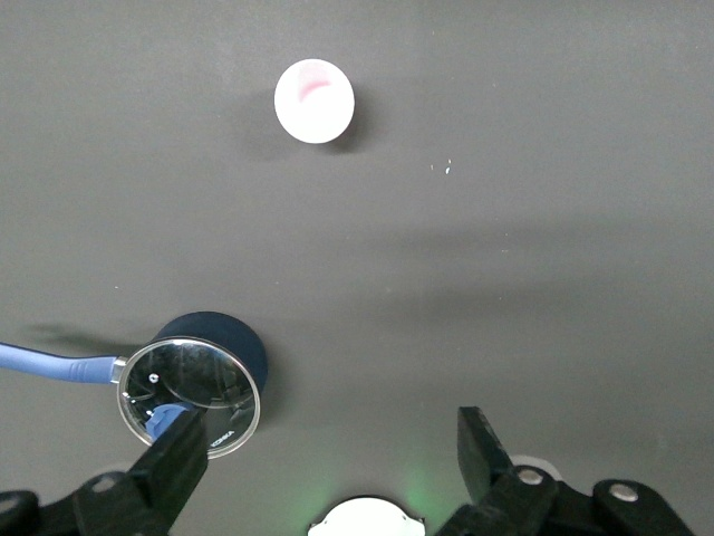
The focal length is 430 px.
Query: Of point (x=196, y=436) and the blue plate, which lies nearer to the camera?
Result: There isn't a blue plate in this view.
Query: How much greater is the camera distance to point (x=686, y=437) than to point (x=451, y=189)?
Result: 12.1cm
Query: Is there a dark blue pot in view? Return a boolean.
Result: True
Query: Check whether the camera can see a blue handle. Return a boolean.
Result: True
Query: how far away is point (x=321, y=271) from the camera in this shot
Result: 55.3cm
